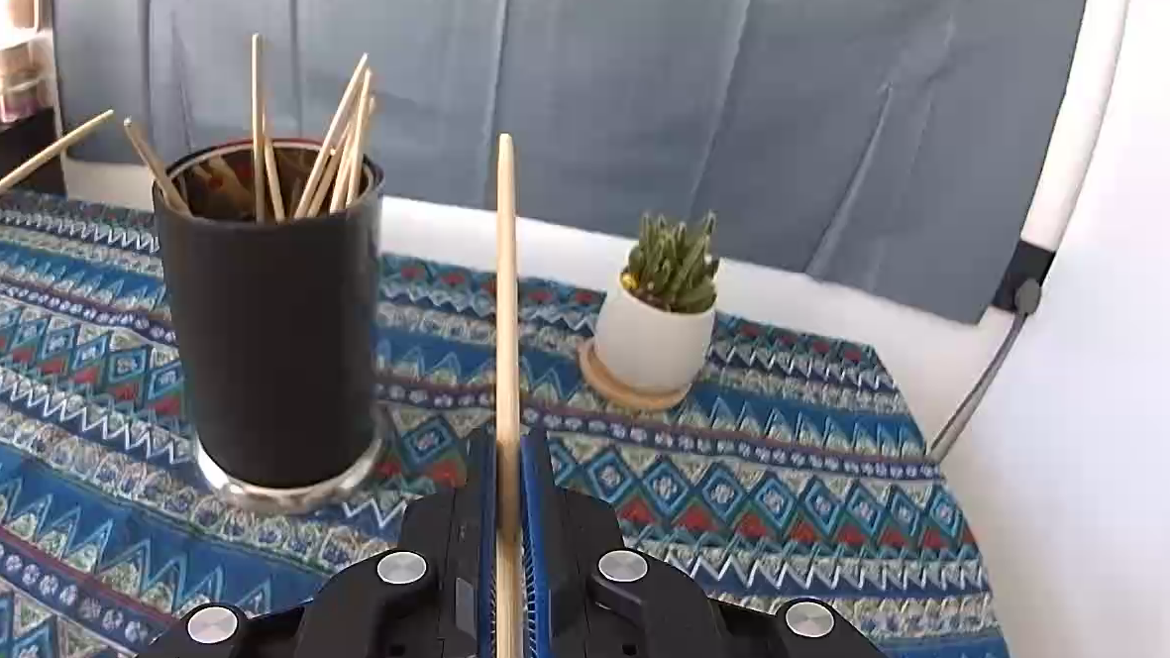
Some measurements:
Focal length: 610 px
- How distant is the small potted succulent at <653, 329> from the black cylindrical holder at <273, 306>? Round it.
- 23 cm
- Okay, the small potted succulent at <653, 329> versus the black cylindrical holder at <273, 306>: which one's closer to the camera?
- The black cylindrical holder
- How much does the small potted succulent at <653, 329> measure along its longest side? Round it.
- 11 cm
